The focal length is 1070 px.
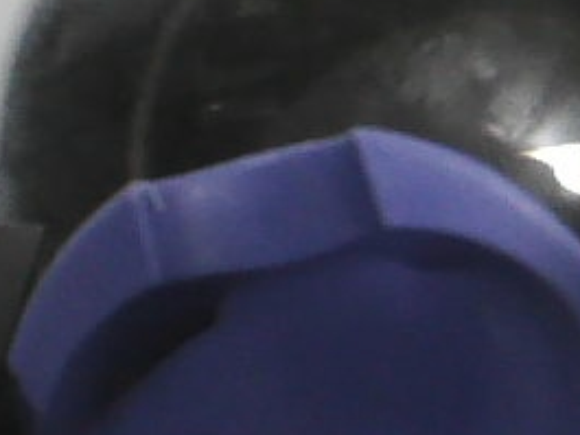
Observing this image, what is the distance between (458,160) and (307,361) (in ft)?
0.07

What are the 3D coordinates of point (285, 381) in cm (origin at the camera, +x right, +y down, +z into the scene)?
(0.0, 1.3, 9.3)

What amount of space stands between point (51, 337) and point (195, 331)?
0.46 inches

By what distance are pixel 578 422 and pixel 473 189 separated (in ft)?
0.07

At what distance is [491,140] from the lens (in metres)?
0.20

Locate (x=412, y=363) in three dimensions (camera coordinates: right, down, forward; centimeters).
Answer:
(1.0, 1.2, 9.2)

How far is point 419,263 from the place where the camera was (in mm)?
89

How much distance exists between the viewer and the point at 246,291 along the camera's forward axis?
90mm

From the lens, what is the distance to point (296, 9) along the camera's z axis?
19.7 cm

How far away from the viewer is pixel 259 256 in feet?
0.28

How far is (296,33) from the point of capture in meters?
0.20

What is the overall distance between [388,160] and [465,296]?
13mm

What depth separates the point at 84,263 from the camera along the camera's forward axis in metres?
0.09

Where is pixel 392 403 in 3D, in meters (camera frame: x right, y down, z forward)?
(0.009, 0.015, 0.093)

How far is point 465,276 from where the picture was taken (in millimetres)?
90

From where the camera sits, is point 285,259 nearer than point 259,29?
Yes

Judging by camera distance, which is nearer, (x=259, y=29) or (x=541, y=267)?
(x=541, y=267)

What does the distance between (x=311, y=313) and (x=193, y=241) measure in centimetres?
1.2

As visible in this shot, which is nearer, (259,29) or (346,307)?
(346,307)

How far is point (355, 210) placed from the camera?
84mm
